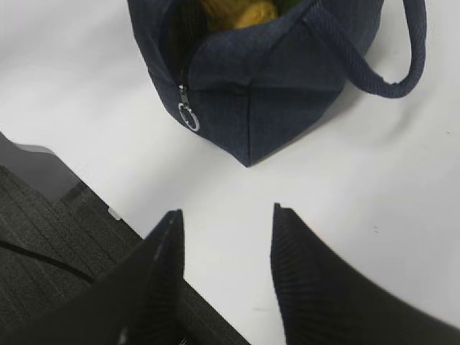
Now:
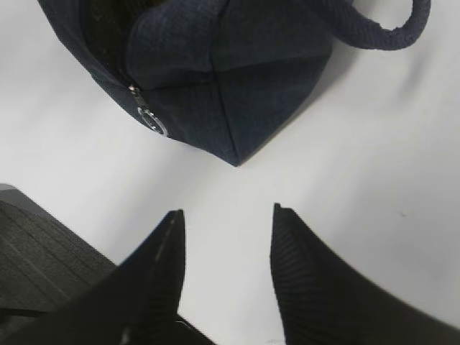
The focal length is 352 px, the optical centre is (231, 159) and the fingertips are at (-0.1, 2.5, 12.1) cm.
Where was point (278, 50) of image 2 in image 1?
[303, 81]
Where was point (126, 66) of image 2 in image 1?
[188, 70]
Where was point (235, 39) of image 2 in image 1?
[276, 67]
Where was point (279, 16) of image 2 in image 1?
[310, 58]
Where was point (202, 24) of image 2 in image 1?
[257, 52]
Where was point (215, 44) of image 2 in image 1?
[262, 68]
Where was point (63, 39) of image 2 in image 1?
[138, 38]
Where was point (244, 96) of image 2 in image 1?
[267, 111]
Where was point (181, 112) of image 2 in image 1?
[213, 113]
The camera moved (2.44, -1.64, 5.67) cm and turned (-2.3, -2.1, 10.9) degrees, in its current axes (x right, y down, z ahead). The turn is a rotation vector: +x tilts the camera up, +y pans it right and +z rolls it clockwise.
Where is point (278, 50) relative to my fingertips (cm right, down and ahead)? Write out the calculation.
Same point in image 1: (303, 81)
Lens distortion: small
Corrected for the turn = (303, 81) rotated by (2.3, 2.1, -10.9) degrees = (300, 52)
Shift in x = 300 - 278 = 22 px
Pixels from centre = 300 - 231 = 69 px
Depth = (focal length * move right - pixels from centre * move ahead) / shift = (352 * 2.44 - 69 * 5.67) / 22 = (858.88 - 391.23) / 22 = 467.65 / 22 = 21.3 cm
Right of the camera = (x - centre x) * depth / focal length = (278 - 231) * 21.3 / 352 = 2.8 cm
Down from the camera = (y - centre y) * depth / focal length = (50 - 159) * 21.3 / 352 = -6.6 cm
Offset = (right, down, depth) - fingertips = (2.8, -6.6, 21.3) - (-0.1, 2.5, 12.1) = (2.9, -9.1, 9.2) cm
Is that point where the fingertips would close? no
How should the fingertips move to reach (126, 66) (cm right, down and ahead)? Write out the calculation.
Same point in image 1: (188, 70)
Lens distortion: small
Corrected for the turn = (188, 70) rotated by (2.3, 2.1, -10.9) degrees = (183, 64)
Shift in x = 183 - 126 = 57 px
Pixels from centre = 183 - 231 = -48 px
Depth = (focal length * move right - pixels from centre * move ahead) / shift = (352 * 2.44 - (-48) * 5.67) / 57 = (858.88 - (-272.16)) / 57 = 1131.04 / 57 = 19.8 cm
Right of the camera = (x - centre x) * depth / focal length = (126 - 231) * 19.8 / 352 = -5.9 cm
Down from the camera = (y - centre y) * depth / focal length = (66 - 159) * 19.8 / 352 = -5.2 cm
Offset = (right, down, depth) - fingertips = (-5.9, -5.2, 19.8) - (-0.1, 2.5, 12.1) = (-5.8, -7.7, 7.7) cm
Is that point where the fingertips would close? no
